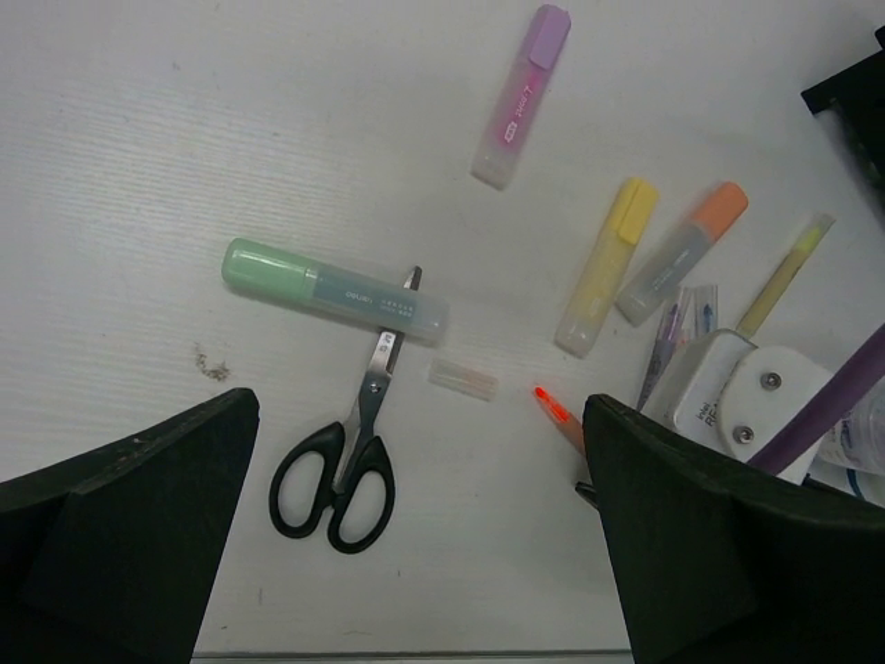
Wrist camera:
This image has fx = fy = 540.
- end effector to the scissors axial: 4.8 cm
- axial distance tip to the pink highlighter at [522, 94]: 23.1 cm
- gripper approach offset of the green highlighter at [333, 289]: 11.2 cm
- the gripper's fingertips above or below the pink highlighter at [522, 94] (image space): Below
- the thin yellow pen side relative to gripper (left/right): Right
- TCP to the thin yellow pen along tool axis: 19.1 cm
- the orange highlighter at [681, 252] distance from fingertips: 25.8 cm
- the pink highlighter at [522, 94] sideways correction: 5.4 cm to the right
